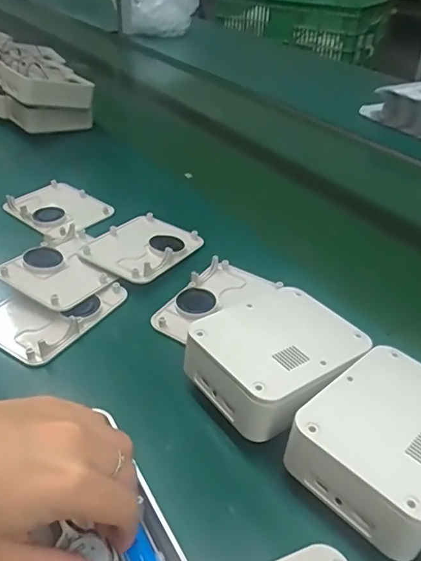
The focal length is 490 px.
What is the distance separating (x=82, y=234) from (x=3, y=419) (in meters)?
0.35

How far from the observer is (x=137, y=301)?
497 millimetres

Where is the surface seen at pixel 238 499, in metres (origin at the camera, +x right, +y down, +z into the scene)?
(0.019, 0.150, 0.337)

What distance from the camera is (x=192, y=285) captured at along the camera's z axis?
1.655 feet

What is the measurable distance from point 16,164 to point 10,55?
21.8 cm

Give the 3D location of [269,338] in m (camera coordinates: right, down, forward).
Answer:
(0.046, 0.045, 0.379)

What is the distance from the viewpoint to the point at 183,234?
58.7 centimetres

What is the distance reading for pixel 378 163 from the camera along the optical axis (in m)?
0.89

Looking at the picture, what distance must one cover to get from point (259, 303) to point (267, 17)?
197.8 centimetres

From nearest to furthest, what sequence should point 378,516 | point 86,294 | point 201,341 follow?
point 378,516
point 201,341
point 86,294

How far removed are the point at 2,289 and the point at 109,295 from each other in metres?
0.11

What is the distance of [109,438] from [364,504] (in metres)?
0.16

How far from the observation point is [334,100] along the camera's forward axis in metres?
2.02

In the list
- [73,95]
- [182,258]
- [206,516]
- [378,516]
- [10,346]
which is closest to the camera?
[378,516]

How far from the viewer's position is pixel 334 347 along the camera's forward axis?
37.8 centimetres

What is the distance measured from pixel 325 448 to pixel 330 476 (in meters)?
0.02

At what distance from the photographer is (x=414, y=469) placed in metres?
0.29

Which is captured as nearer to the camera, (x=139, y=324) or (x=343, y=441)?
(x=343, y=441)

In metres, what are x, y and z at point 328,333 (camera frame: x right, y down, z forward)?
(0.095, 0.043, 0.393)

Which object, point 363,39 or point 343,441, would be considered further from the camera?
point 363,39

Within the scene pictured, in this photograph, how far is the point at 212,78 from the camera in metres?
1.27

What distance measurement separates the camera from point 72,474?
226 mm

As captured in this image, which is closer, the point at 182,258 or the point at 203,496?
the point at 203,496
